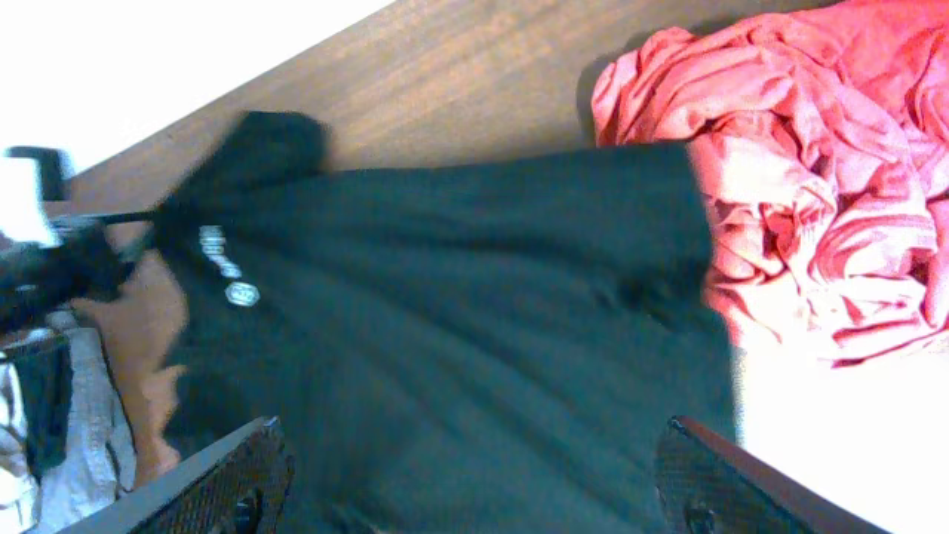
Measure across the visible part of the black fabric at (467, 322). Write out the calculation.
True span: about 50.1 cm
Opposite edges: (189, 322), (721, 322)
Span in the image = 721 - 189 = 532 px
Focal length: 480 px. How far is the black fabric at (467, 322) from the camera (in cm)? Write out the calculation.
Depth = focal length * true span / span in the image = 480 * 50.1 / 532 = 45.2 cm
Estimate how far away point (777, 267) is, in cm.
37.2
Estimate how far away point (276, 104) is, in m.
0.560
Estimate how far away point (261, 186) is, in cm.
49.6
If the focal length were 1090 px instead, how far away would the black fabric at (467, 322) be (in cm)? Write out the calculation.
Depth = focal length * true span / span in the image = 1090 * 50.1 / 532 = 102.6 cm
